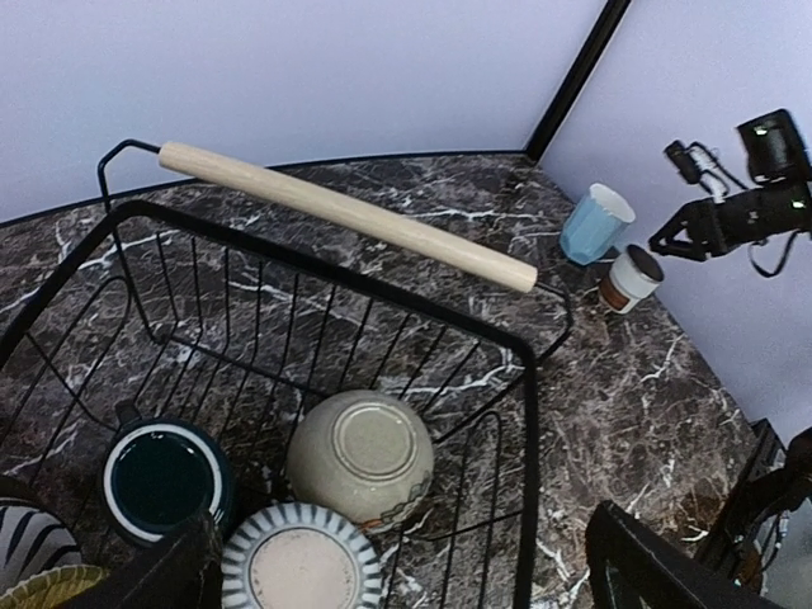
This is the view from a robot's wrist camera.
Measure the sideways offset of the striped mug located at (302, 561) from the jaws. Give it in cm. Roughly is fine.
Left 5 cm
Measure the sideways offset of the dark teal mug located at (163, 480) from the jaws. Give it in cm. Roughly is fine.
Left 13 cm
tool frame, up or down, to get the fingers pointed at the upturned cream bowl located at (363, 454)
Down
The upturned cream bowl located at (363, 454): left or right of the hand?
Left
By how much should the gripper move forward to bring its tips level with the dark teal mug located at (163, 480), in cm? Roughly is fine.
About 8 cm
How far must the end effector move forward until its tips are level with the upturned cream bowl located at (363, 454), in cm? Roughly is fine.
About 15 cm
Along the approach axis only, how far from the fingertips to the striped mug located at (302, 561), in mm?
About 70 mm
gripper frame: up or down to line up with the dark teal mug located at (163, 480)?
Down
